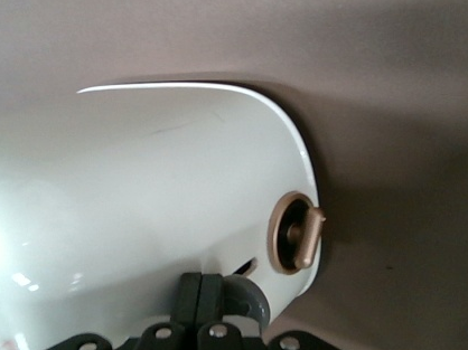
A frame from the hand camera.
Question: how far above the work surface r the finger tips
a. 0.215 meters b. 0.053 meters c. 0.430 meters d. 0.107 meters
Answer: d

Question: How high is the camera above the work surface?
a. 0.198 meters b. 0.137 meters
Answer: a

